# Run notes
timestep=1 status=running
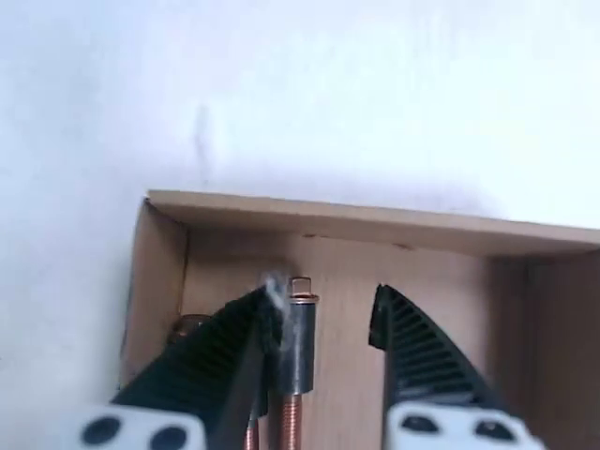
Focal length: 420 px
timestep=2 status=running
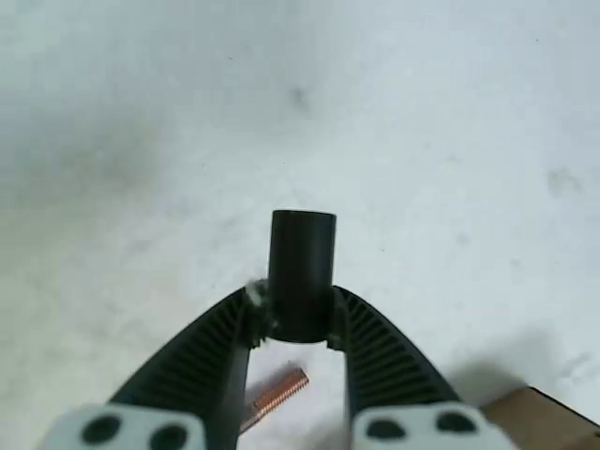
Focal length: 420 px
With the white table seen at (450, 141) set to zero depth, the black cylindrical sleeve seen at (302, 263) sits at -7.7 cm.
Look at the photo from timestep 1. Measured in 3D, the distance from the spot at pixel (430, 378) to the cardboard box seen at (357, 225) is 5.1 cm.
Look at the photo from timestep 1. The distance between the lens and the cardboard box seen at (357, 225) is 12.8 cm.
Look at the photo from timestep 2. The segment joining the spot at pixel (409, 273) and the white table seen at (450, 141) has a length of 6.4 cm.
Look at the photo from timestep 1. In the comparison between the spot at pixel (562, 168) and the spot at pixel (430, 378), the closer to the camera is the spot at pixel (430, 378).
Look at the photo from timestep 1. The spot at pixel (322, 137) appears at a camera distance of 16.5 cm.
